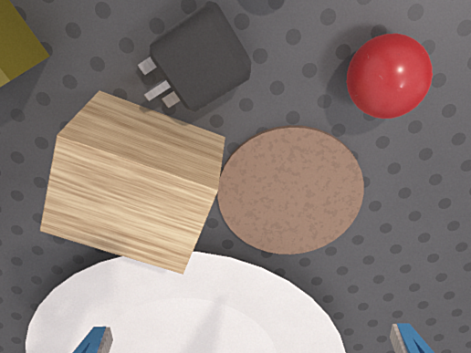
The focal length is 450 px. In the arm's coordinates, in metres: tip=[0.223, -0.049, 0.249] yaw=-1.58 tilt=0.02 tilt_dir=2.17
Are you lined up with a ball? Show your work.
Ball: at (389, 76)
Spot straight below the gripper: (252, 117)
Gap right in the picture: about 0.066 m
Gap up in the picture: about 0.036 m
Picture right, in the arm's axes = (cos(yaw), sin(yaw)) = (cos(-1.58), sin(-1.58)) = (-0.009, -1.000)
Picture up, in the arm's axes = (-sin(yaw), cos(yaw)) = (1.000, -0.009)
Move = gap right * picture right + gap up * picture up = 0.066 * (-0.009, -1.000) + 0.036 * (1.000, -0.009) = (0.035, -0.066) m
Goal = tip + move = (0.223, -0.049) + (0.035, -0.066) = (0.258, -0.115) m
Length of the move = sqrt(0.035^2 + (-0.066)^2) = 0.075 m
Lined up (within 0.02 m)? 0.075 >= 0.02, so no
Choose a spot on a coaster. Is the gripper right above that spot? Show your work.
Coaster: at (290, 190)
Spot straight below the gripper: (252, 117)
Gap right in the picture: about 0.024 m
Gap up in the picture: about -0.048 m
Picture right, in the arm's axes = (cos(yaw), sin(yaw)) = (cos(-1.58), sin(-1.58)) = (-0.009, -1.000)
Picture up, in the arm's axes = (-sin(yaw), cos(yaw)) = (1.000, -0.009)
Move = gap right * picture right + gap up * picture up = 0.024 * (-0.009, -1.000) + (-0.048) * (1.000, -0.009) = (-0.048, -0.024) m
Goal = tip + move = (0.223, -0.049) + (-0.048, -0.024) = (0.175, -0.073) m
Length of the move = sqrt((-0.048)^2 + (-0.024)^2) = 0.054 m
Lined up (within 0.02 m)? 0.054 >= 0.02, so no
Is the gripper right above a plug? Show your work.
Plug: at (197, 59)
Spot straight below the gripper: (252, 117)
Gap right in the picture: about -0.026 m
Gap up in the picture: about 0.043 m
Picture right, in the arm's axes = (cos(yaw), sin(yaw)) = (cos(-1.58), sin(-1.58)) = (-0.009, -1.000)
Picture up, in the arm's axes = (-sin(yaw), cos(yaw)) = (1.000, -0.009)
Move = gap right * picture right + gap up * picture up = -0.026 * (-0.009, -1.000) + 0.043 * (1.000, -0.009) = (0.043, 0.026) m
Goal = tip + move = (0.223, -0.049) + (0.043, 0.026) = (0.266, -0.023) m
Length of the move = sqrt(0.043^2 + 0.026^2) = 0.050 m
Lined up (within 0.02 m)? 0.050 >= 0.02, so no
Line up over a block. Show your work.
Block: at (132, 182)
Spot straight below the gripper: (252, 117)
Gap right in the picture: about -0.058 m
Gap up in the picture: about -0.008 m
Picture right, in the arm's axes = (cos(yaw), sin(yaw)) = (cos(-1.58), sin(-1.58)) = (-0.009, -1.000)
Picture up, in the arm's axes = (-sin(yaw), cos(yaw)) = (1.000, -0.009)
Move = gap right * picture right + gap up * picture up = -0.058 * (-0.009, -1.000) + (-0.008) * (1.000, -0.009) = (-0.007, 0.058) m
Goal = tip + move = (0.223, -0.049) + (-0.007, 0.058) = (0.216, 0.009) m
Length of the move = sqrt((-0.007)^2 + 0.058^2) = 0.058 m
Lined up already (within 0.02 m)? 0.058 >= 0.02, so no
